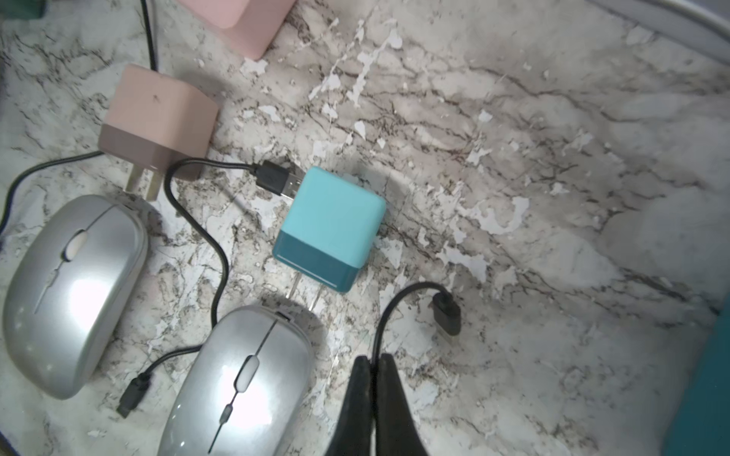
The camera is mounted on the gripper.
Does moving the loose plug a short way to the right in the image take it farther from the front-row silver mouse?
no
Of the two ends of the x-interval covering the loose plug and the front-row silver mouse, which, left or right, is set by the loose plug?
left
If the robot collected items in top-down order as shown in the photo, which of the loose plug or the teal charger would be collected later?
the loose plug
